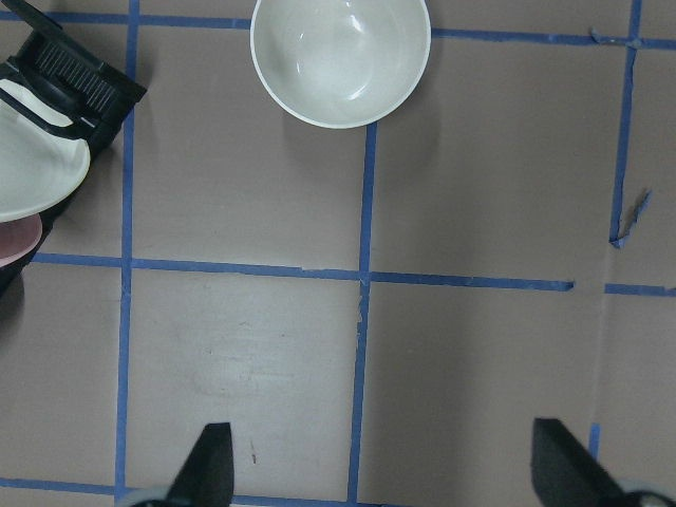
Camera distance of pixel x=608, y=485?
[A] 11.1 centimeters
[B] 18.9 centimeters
A
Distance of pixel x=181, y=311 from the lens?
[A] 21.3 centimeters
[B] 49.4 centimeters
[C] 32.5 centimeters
B
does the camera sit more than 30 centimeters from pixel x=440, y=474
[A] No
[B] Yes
B
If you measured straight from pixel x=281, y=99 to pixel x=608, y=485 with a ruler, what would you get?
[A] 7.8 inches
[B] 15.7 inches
B
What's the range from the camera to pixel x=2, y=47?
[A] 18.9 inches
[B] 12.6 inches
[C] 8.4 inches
A
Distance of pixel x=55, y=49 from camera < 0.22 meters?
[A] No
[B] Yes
A
